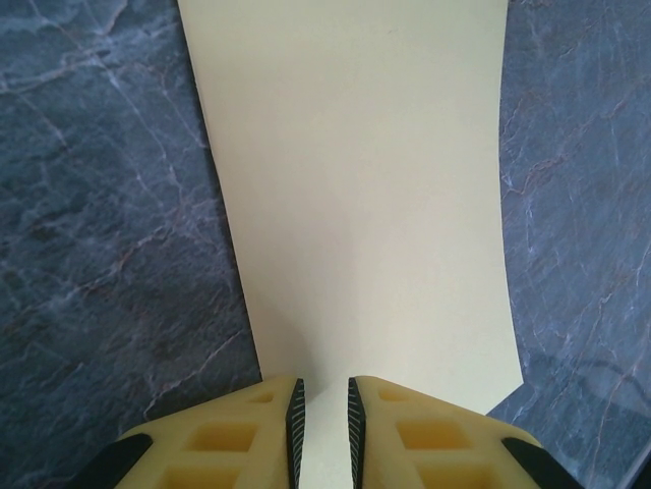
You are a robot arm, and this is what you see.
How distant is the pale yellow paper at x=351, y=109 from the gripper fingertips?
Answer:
6.6 centimetres
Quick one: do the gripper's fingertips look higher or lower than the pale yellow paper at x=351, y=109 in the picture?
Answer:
lower
